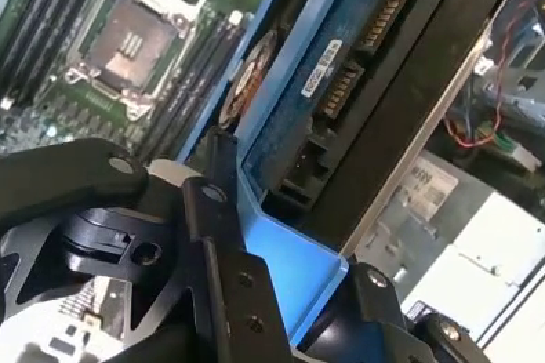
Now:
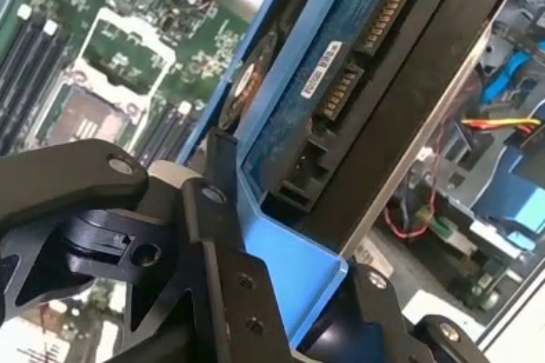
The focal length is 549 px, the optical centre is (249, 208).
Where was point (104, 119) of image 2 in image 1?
[150, 32]
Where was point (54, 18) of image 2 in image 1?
out of view
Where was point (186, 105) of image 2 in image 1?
[238, 15]
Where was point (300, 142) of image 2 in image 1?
moved
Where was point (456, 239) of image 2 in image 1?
[520, 154]
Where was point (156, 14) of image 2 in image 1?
out of view
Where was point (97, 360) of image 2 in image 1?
hidden
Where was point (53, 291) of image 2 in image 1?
on the gripper
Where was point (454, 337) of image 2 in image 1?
on the gripper
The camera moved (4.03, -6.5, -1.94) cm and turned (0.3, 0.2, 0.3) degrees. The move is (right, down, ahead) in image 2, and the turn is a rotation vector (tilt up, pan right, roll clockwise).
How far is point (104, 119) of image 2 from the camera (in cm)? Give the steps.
Match in image 1: (150, 32)
Lens distortion: small
Corrected for the turn = (150, 32) rotated by (-0.3, -0.2, -0.3) degrees = (147, 36)
Disparity in y = 36 − 119 = -83 px
Pixels from centre = 36 − 208 = -172 px
Depth = (focal length × move down − pixels from centre × move ahead) / disparity = (549 × (-6.5) − (-172) × (-1.94)) / (-83) = (-3568.5 − 333.68) / (-83) = -3902.18 / (-83) = 47.0 cm
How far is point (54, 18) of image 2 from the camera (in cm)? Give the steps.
Match in image 1: out of view, so can't triangulate
Depth by eye ≈ 43.6 cm
